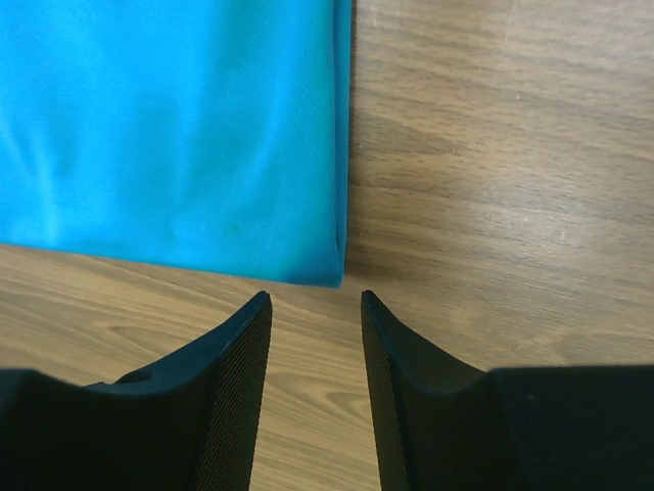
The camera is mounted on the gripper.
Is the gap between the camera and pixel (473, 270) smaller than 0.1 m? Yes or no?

no

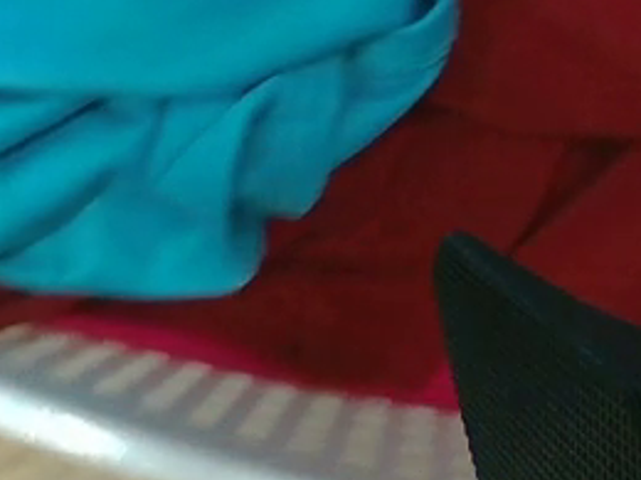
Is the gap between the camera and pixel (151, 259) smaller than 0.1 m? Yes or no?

no

